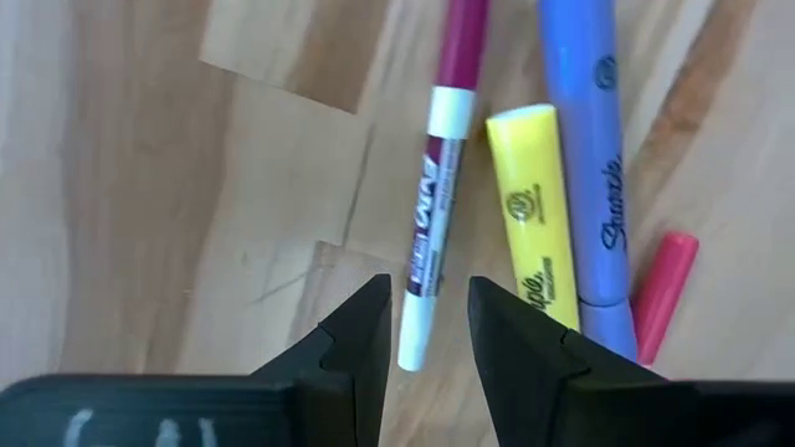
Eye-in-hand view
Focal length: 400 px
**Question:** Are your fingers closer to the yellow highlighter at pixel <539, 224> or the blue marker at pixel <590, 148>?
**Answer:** yellow highlighter

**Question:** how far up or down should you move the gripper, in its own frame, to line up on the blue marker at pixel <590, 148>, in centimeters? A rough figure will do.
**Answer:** up by 4

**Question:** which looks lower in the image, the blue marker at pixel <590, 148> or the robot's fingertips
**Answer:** the robot's fingertips

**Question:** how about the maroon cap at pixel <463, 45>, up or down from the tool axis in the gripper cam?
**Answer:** up

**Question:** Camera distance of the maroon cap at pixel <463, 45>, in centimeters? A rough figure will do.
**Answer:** 10

